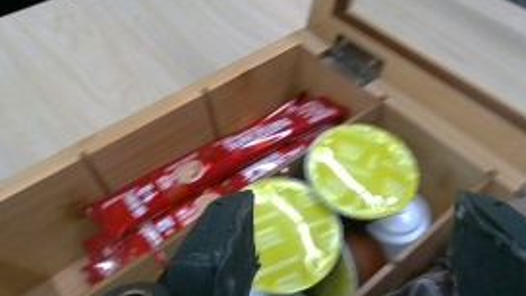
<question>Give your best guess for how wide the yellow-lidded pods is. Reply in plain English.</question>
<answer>I'd say 5.5 cm.</answer>
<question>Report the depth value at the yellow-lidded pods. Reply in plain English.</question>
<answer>Roughly 19.8 cm.</answer>
